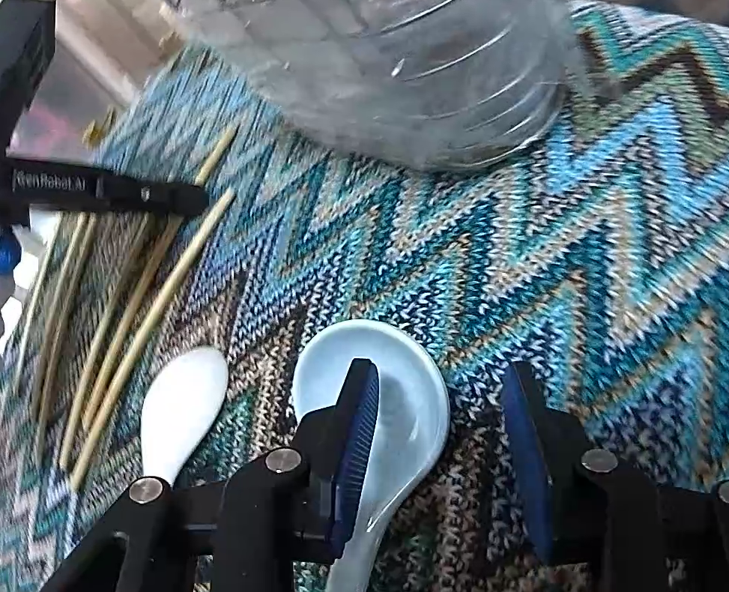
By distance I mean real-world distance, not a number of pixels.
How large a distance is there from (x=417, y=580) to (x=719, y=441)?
0.313 feet

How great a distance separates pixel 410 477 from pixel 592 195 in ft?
0.356

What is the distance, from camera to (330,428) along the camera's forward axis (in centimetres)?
9.3

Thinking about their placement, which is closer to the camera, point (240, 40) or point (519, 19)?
point (519, 19)

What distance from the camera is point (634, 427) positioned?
10.7 centimetres

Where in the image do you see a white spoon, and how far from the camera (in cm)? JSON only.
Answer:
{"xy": [189, 404], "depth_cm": 18.5}

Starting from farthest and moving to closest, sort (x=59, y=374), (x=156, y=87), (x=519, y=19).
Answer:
(x=156, y=87), (x=59, y=374), (x=519, y=19)

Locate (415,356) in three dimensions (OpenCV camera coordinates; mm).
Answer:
(16, 19, 144)

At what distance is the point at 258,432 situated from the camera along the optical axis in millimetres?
168

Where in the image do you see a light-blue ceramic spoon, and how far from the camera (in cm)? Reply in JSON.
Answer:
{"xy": [407, 389], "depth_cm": 14.2}

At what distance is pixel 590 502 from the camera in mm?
66

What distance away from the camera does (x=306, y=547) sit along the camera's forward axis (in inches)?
2.65

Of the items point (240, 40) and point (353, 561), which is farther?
point (240, 40)

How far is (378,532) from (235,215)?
6.39 inches

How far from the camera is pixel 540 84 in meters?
0.129

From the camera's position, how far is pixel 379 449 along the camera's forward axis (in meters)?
0.139

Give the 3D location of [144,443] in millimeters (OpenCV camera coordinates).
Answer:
(-101, 67, 185)

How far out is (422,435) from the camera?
5.28 inches

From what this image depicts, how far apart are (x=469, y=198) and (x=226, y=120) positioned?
185 millimetres
